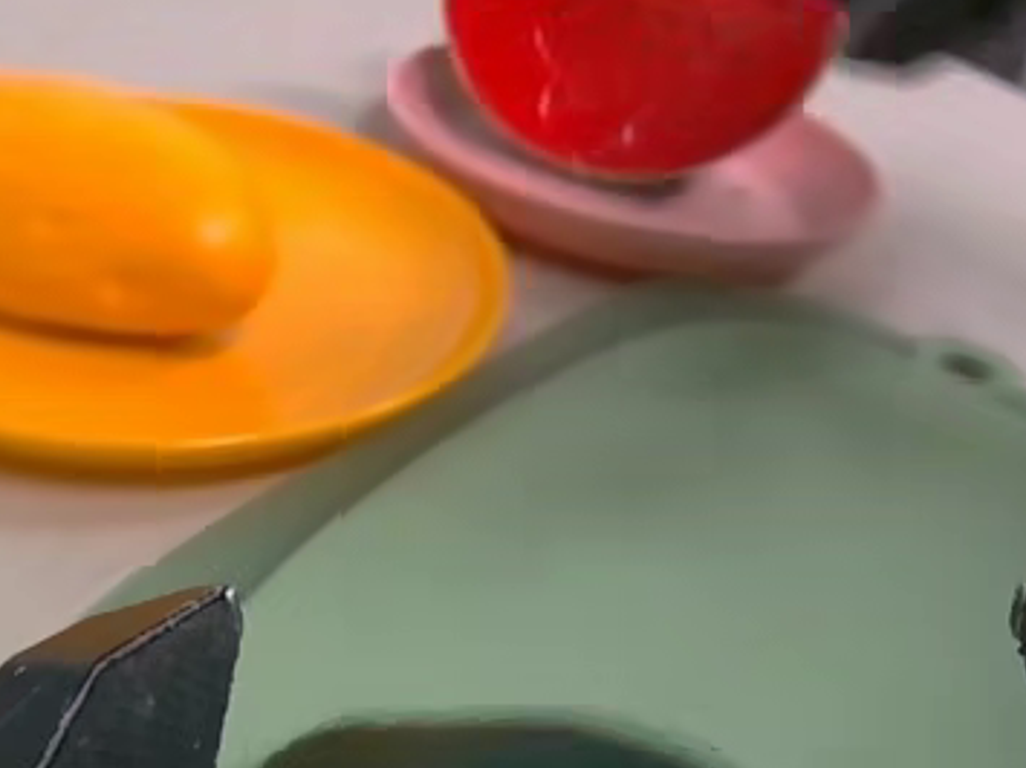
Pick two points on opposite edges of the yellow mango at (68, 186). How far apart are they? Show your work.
Actual size ≈ 6.1 cm
Opposite edges: (51, 323), (81, 82)
Size in pixels = √((81 - 51)² + (323 - 82)²) = 243 px
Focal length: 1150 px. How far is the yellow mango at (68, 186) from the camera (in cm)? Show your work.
Distance = focal length · actual size / size in pixels = 1150 · 6.1 / 243 = 28.9 cm
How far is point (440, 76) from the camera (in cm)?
43.8
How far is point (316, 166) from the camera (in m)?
0.372
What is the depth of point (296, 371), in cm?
28.9
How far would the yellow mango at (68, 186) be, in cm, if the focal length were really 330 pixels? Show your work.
Distance = focal length · actual size / size in pixels = 330 · 6.1 / 243 = 8.3 cm
